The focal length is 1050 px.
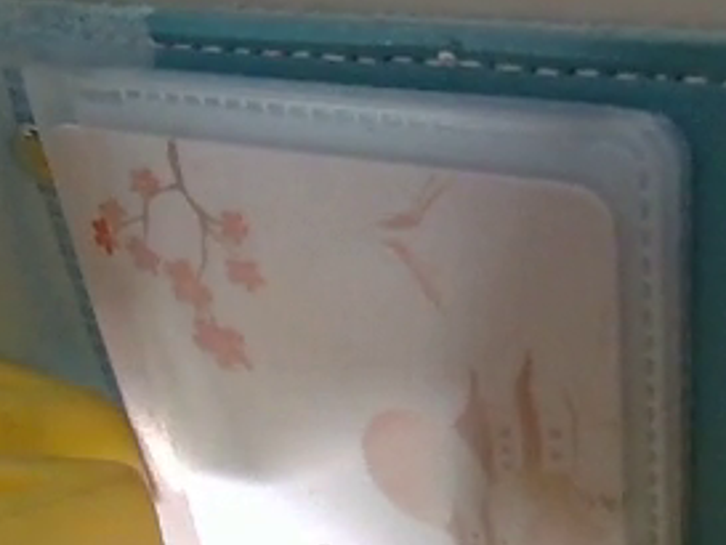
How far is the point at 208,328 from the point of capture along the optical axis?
9.8 cm

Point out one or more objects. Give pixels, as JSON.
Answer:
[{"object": "clear sleeve", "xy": [658, 288]}]

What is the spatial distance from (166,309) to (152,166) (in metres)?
0.015

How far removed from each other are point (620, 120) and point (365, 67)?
0.022 meters

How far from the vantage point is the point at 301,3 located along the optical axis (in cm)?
8.6

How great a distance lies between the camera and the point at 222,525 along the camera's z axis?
0.373 ft

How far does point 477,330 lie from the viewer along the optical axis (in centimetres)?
8.2

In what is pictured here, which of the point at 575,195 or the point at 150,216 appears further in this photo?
the point at 150,216

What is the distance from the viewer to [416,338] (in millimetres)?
85

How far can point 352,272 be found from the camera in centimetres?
8.6

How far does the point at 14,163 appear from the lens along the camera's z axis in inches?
4.36

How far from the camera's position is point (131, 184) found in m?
0.095

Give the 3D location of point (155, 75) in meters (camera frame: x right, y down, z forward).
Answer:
(-0.017, -0.017, 0.091)

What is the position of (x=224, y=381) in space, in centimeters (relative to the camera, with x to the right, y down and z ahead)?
(-1.3, 1.0, 10.1)

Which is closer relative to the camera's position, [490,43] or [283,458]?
[490,43]

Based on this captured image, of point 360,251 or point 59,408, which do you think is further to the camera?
point 59,408
